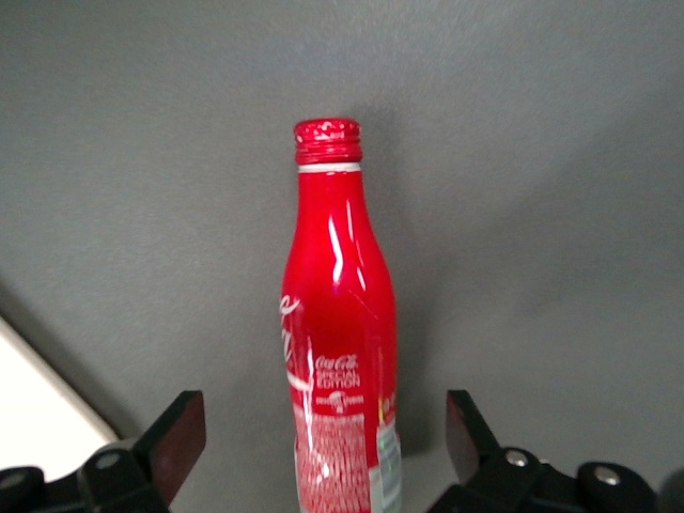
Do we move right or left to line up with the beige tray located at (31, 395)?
left
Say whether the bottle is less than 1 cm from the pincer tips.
nope
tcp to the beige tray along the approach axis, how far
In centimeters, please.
5 cm
